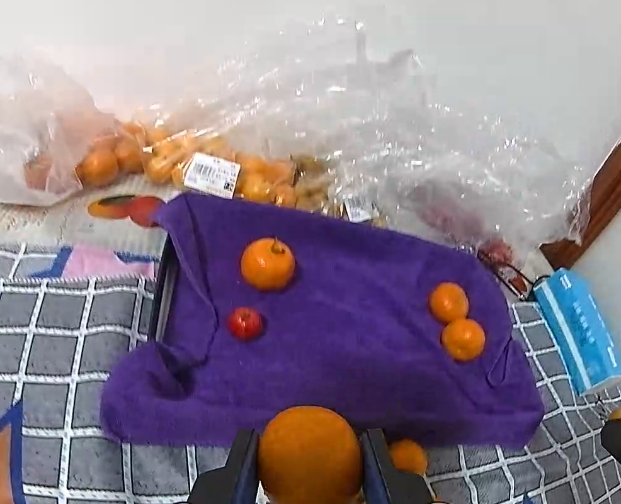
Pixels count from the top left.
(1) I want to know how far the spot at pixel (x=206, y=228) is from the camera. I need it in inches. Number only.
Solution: 13
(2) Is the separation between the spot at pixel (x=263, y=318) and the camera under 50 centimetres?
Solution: yes
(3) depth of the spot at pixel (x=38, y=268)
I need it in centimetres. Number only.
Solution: 26
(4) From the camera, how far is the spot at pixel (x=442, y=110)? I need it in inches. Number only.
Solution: 14
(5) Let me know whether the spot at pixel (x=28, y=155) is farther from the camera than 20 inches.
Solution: no
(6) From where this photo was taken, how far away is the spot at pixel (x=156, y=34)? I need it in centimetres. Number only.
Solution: 36
